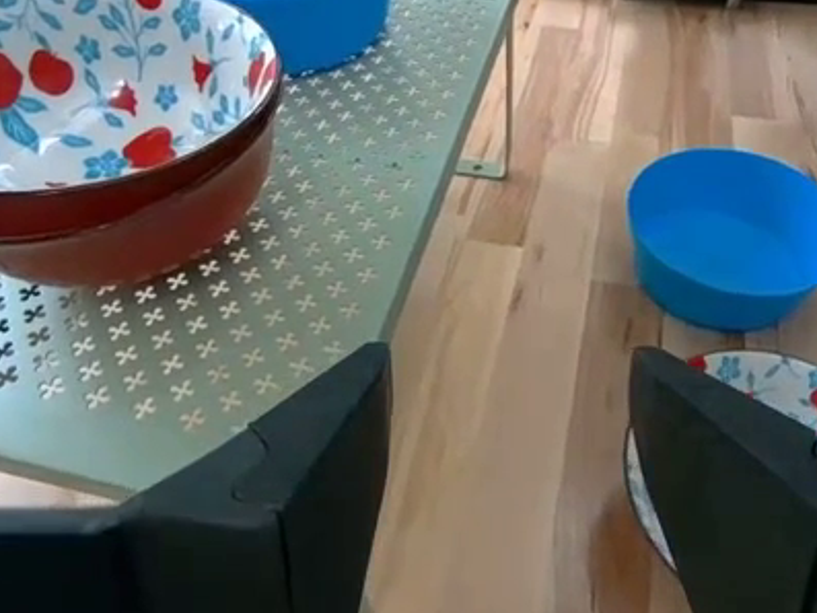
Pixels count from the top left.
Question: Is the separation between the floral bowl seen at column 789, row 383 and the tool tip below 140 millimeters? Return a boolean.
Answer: False

